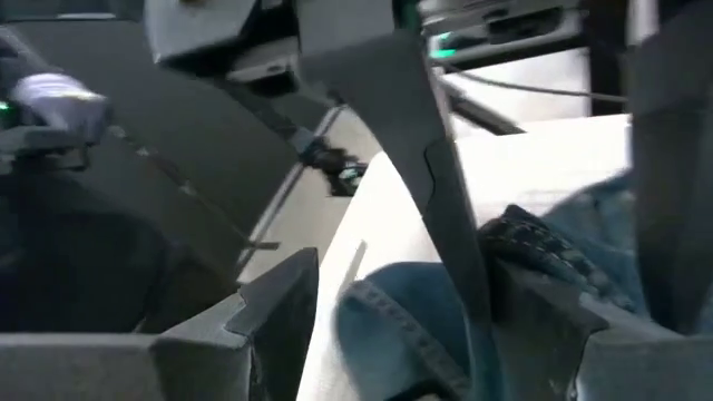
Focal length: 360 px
Question: i need the depth for the point at (81, 35)
(A) 84.2 centimeters
(B) 140.9 centimeters
Answer: (B)

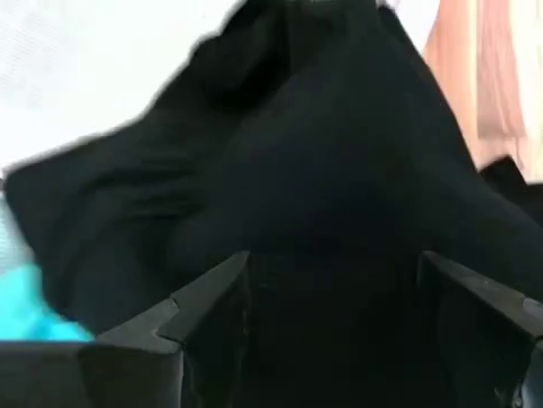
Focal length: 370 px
Question: i need the depth for the point at (141, 58)
(A) 39.9 centimeters
(B) 75.2 centimeters
(C) 21.2 centimeters
Answer: (A)

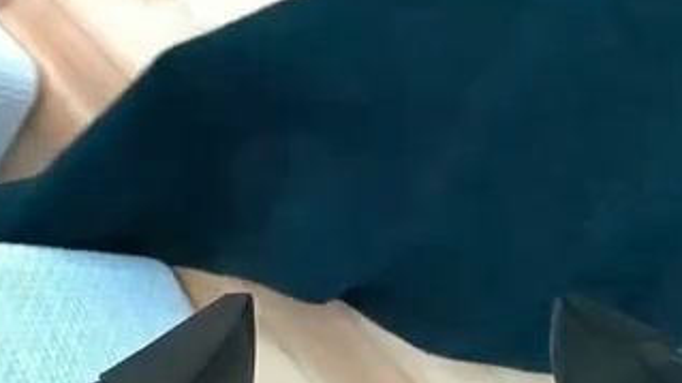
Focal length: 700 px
Question: i need the depth for the point at (330, 257)
(A) 31.3 centimeters
(B) 60.4 centimeters
Answer: (A)

